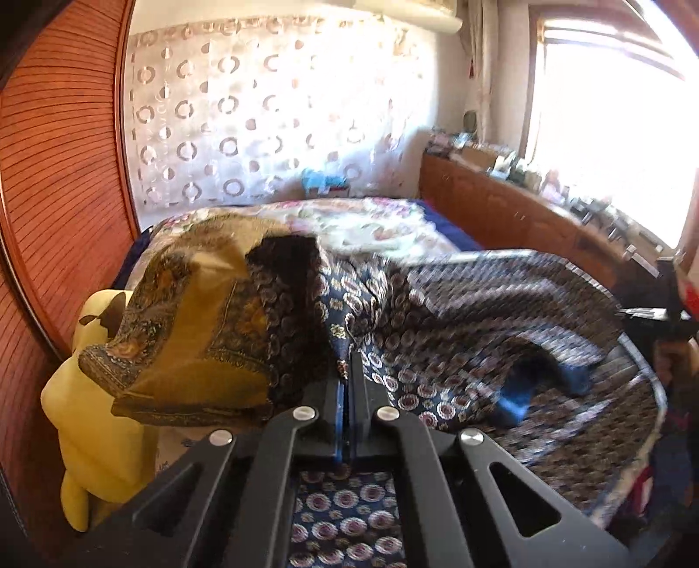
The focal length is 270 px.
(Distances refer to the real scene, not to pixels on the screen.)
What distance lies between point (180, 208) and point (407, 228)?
1.616 meters

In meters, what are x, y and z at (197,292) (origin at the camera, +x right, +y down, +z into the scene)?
(-0.140, 0.003, 0.222)

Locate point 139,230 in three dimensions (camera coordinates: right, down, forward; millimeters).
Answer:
(-920, -266, 903)

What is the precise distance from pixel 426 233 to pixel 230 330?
109.7 centimetres

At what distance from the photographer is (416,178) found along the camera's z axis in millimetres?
2138

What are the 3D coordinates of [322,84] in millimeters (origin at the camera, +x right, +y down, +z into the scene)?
(-174, -1440, 1470)

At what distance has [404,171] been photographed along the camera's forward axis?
205.9cm

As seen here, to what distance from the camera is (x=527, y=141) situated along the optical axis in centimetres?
139.1

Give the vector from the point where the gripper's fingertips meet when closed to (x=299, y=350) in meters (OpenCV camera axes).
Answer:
(-0.032, 0.006, 0.045)

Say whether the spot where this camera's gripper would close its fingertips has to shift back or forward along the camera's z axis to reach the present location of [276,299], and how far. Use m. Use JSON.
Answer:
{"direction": "forward", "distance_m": 0.070}

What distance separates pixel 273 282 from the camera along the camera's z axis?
0.212 meters

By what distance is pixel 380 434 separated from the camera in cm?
7.2

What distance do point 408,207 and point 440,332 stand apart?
125.8 cm

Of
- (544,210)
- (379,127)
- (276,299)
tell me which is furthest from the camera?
(379,127)

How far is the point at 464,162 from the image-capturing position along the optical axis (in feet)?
5.395

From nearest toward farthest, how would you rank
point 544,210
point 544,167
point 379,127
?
point 544,210 < point 544,167 < point 379,127

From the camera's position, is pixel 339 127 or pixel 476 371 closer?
pixel 476 371

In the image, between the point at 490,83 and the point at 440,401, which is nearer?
the point at 440,401

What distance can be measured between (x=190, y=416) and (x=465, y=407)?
0.705 ft

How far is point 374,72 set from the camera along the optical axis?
1.484 m

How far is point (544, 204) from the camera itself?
1.125 meters

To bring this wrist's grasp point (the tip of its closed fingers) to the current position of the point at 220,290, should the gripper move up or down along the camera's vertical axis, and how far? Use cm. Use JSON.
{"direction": "up", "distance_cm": 3.4}

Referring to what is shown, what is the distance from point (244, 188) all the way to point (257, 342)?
188.9cm

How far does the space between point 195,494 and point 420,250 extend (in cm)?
105.3

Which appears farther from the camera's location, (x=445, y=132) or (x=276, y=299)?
(x=445, y=132)

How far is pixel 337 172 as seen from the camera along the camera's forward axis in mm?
1908

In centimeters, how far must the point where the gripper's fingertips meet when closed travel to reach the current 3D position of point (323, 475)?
9.6
